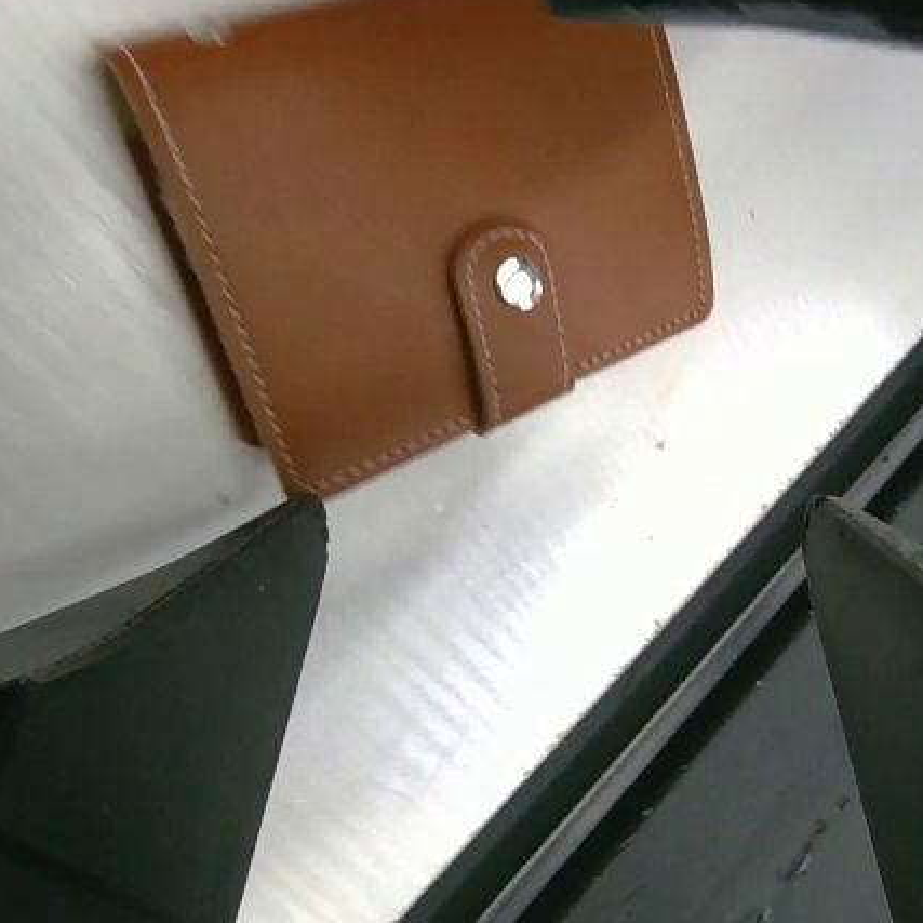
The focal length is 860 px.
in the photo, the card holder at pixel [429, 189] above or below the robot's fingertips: Above
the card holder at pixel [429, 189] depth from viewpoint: 15.4 cm
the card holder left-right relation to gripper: Left
